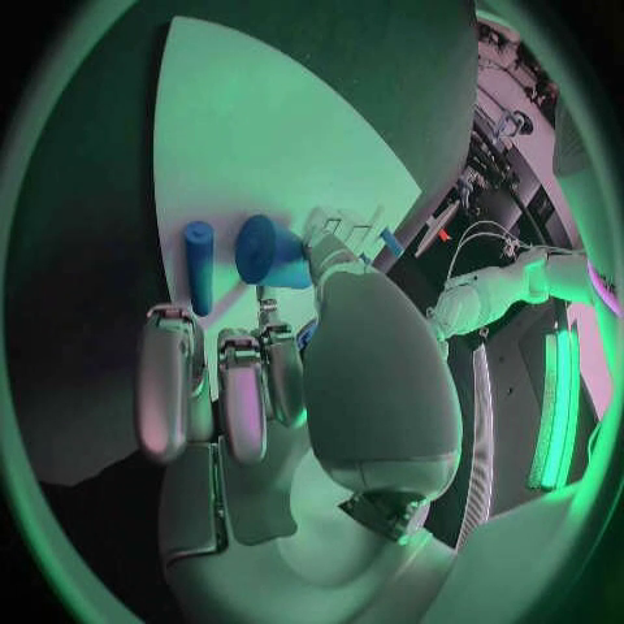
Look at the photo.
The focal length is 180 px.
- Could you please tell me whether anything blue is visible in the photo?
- Yes, there are blue objects in view.
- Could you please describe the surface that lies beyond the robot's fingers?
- It is a smooth, pale surface that looks greenish in this light and has a pointed corner.
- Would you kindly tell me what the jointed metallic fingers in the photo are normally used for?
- They are normally used for grasping and handling objects.
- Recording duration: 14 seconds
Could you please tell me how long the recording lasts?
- The recording lasts 14 seconds.
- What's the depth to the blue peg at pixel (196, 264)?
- 7.4 cm
